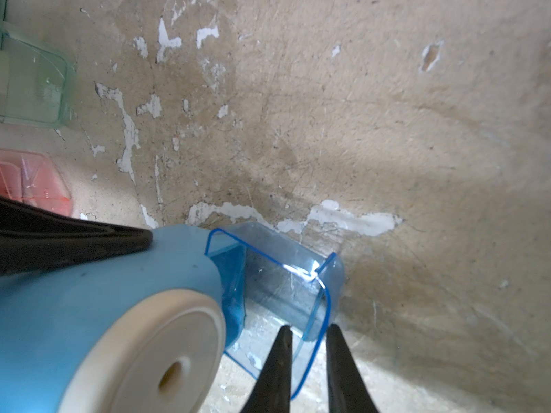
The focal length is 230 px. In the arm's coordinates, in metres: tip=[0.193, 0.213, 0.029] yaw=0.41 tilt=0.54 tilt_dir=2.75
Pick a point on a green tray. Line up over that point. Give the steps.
Green tray: pixel (31, 81)
Where the gripper would land: (324, 312)
Gap right in the picture ≈ -0.245 m
Gap up in the picture ≈ 0.133 m
Picture right, in the arm's axes = (cos(yaw), sin(yaw)) = (cos(0.41), sin(0.41)) = (0.917, 0.399)
Picture up, in the arm's axes = (-sin(yaw), cos(yaw)) = (-0.399, 0.917)
Move = gap right × picture right + gap up × picture up = -0.245 × (0.917, 0.399) + 0.133 × (-0.399, 0.917) = (-0.278, 0.024) m
Target = tip + move = (0.193, 0.213) + (-0.278, 0.024) = (-0.085, 0.237) m
Length of the move = √((-0.278)² + 0.024²) = 0.279 m
Lined up before moving (within 0.02 m)? 0.279 ≥ 0.02, so no
